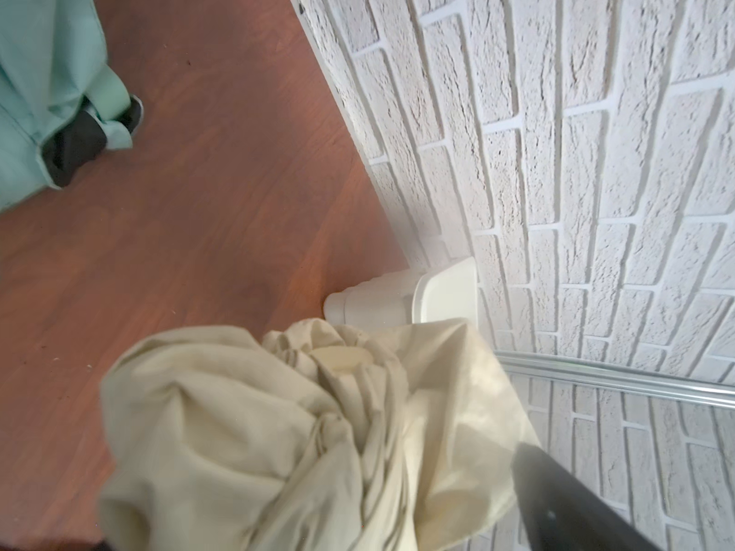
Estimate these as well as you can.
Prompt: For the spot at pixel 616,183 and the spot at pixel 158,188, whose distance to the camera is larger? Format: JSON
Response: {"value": "spot at pixel 616,183"}

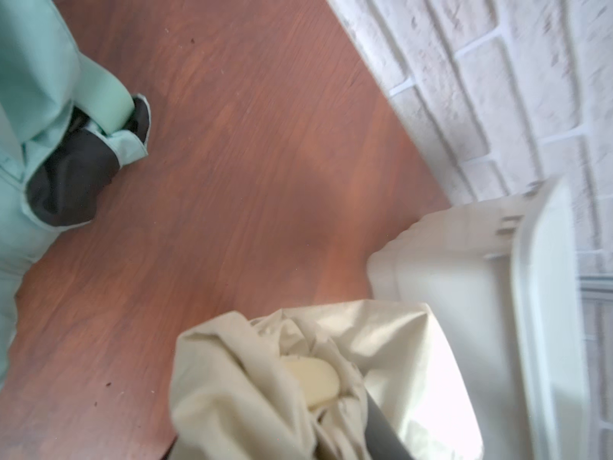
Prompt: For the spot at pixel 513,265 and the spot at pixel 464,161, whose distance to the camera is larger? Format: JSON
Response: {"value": "spot at pixel 464,161"}

